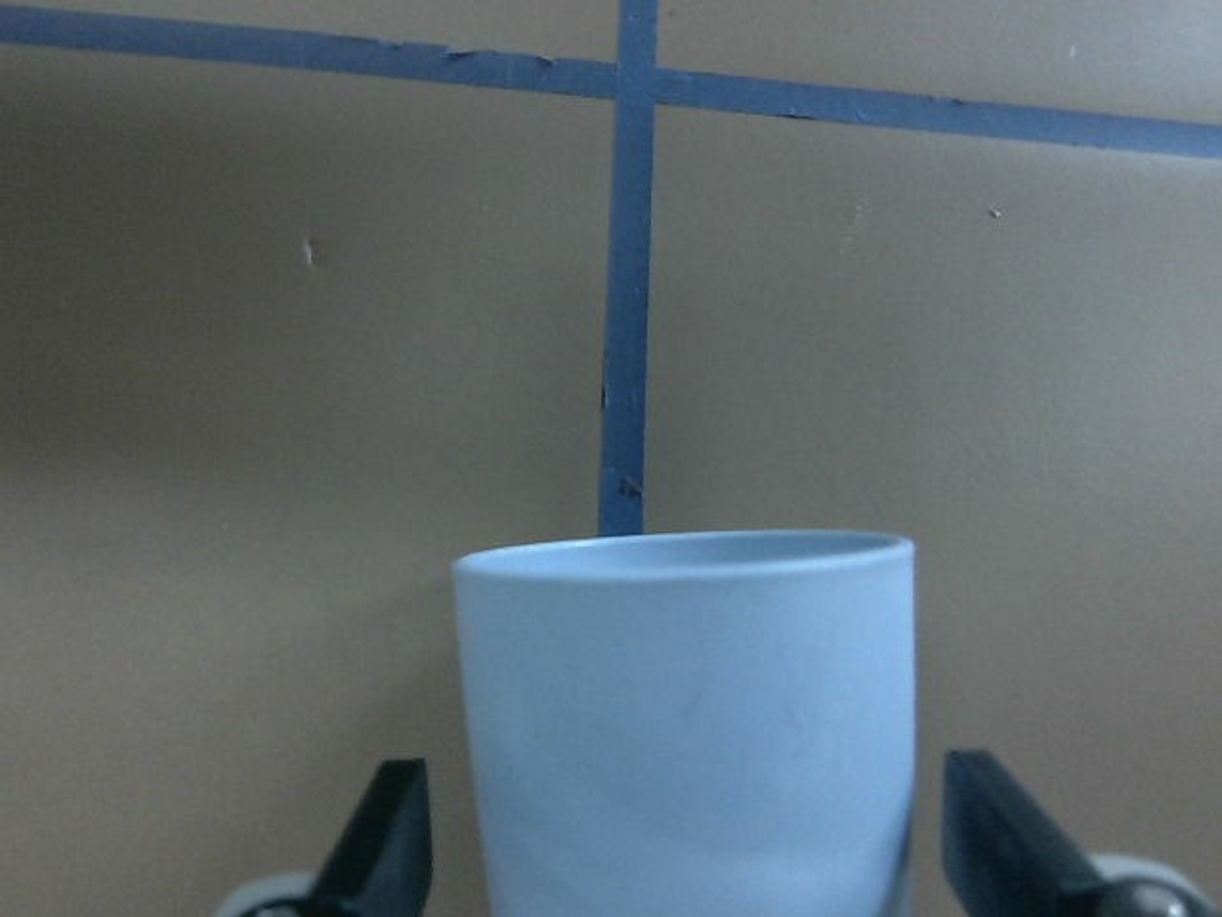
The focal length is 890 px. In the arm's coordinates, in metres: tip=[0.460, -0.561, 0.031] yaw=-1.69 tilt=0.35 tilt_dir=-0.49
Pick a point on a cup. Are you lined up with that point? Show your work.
Cup: pixel (694, 711)
Where the gripper would land: (680, 781)
Error right in the picture ≈ -0.003 m
Error up in the picture ≈ 0.014 m
Picture right, in the arm's axes = (cos(yaw), sin(yaw)) = (cos(-1.69), sin(-1.69)) = (-0.119, -0.993)
Picture up, in the arm's axes = (-sin(yaw), cos(yaw)) = (0.993, -0.119)
Move = error right × picture right + error up × picture up = -0.003 × (-0.119, -0.993) + 0.014 × (0.993, -0.119) = (0.014, 0.001) m
Target = tip + move = (0.460, -0.561) + (0.014, 0.001) = (0.474, -0.560) m
Distance to move = √(0.014² + 0.001²) = 0.014 m
Lined up (within 0.02 m)? 0.014 < 0.02, so yes
